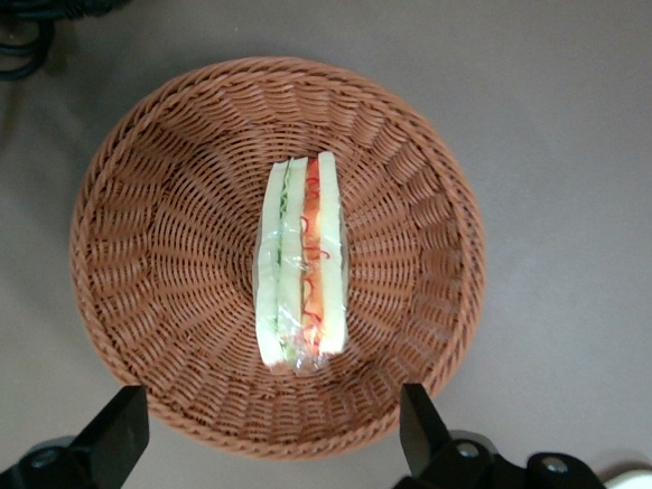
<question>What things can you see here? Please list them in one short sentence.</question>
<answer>I can see a wrapped sandwich, a round woven basket, black gripper parts, a black cable and part of a white object at the corner, all on or over a grey surface.</answer>
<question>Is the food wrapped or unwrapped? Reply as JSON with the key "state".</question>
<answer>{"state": "wrapped"}</answer>
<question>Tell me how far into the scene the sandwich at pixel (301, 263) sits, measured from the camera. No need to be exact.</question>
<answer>approx. 10 inches</answer>
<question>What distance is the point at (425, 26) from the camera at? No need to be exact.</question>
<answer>approx. 13 inches</answer>
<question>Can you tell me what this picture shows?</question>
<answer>Seen from above, a sandwich in clear plastic lies in a round brown woven basket on a grey surface, with black gripper fingers at the bottom edge.</answer>
